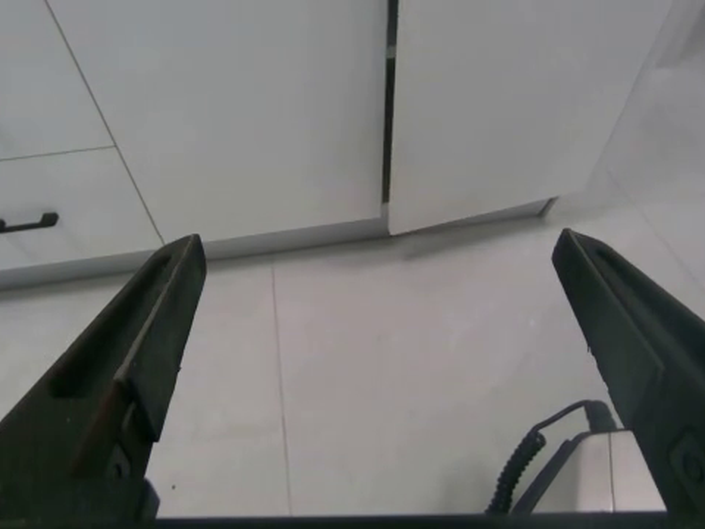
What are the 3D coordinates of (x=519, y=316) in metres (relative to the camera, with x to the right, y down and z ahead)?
(0.299, 0.094, 0.864)

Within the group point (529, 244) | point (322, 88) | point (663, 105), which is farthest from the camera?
point (663, 105)

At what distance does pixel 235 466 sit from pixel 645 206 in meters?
0.986

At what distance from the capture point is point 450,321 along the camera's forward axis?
855 millimetres

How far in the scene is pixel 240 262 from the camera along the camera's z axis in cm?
93.8

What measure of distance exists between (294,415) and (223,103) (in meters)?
0.470

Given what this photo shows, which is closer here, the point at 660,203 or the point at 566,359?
the point at 566,359

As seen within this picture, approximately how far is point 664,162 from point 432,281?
27.45 inches

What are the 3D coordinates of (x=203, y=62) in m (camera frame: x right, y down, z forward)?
(-0.185, -0.250, 0.590)

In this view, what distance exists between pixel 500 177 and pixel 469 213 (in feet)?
0.287

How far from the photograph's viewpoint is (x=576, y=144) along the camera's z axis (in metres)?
0.796

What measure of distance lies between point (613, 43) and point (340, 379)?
2.102 ft

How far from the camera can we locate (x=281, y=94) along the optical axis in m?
0.641

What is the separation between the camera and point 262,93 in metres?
0.634

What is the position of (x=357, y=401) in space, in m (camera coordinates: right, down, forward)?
(0.007, 0.218, 0.760)

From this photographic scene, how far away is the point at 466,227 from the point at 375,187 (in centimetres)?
28.4

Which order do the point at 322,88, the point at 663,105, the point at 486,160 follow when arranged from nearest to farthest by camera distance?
the point at 322,88
the point at 486,160
the point at 663,105

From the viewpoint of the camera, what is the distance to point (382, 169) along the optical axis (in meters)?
0.774

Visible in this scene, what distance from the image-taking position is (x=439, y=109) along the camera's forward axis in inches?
27.82

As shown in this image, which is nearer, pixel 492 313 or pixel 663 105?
pixel 492 313

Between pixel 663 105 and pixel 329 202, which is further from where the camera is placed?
pixel 663 105

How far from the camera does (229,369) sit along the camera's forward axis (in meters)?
0.796

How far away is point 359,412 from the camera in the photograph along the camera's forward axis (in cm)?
74.9
